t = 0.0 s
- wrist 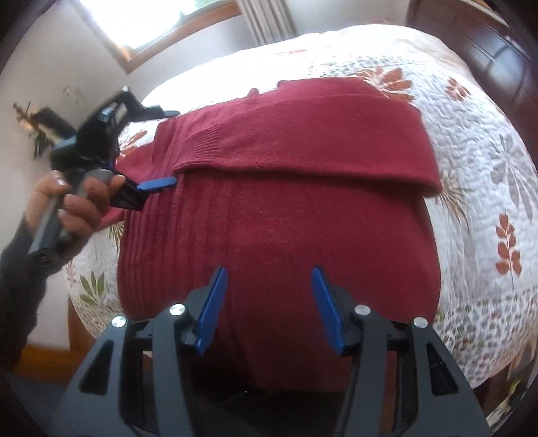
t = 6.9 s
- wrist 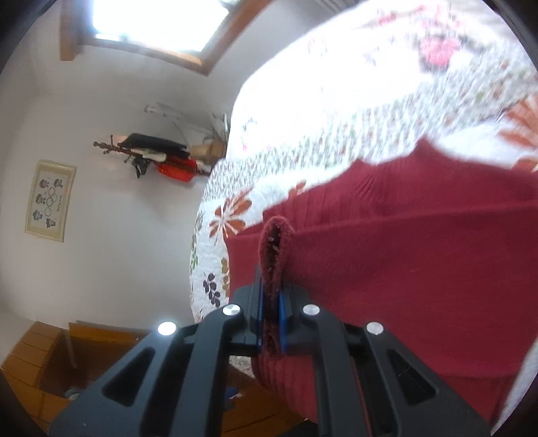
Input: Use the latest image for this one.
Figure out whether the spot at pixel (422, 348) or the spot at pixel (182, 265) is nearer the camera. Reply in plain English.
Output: The spot at pixel (422, 348) is closest.
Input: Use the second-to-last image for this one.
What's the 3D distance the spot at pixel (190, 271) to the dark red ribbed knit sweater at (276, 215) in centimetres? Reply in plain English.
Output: The distance is about 11.7 cm.
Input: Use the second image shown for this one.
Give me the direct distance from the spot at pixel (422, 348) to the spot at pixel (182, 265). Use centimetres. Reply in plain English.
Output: 271.2 cm
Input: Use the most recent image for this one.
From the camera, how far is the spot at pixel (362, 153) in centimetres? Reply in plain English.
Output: Roughly 31.2 cm.
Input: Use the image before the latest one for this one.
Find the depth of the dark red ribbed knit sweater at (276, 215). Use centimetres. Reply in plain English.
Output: Somewhere near 21.0 cm.
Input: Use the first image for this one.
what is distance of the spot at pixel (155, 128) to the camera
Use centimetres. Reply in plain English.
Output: 38.9 cm from the camera.
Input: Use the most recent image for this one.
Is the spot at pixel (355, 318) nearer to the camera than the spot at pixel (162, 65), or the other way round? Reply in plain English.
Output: The spot at pixel (355, 318) is the nearer one.
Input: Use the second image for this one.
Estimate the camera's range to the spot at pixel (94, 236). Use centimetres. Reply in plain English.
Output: About 178.3 cm from the camera.
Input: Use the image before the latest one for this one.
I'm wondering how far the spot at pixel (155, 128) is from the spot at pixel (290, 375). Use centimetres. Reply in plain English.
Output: Estimated: 53.4 cm.
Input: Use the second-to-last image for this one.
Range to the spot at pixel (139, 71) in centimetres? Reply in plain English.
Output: Estimated at 140.1 cm.
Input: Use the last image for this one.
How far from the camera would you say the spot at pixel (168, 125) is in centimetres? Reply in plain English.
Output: Maybe 232.9 cm.
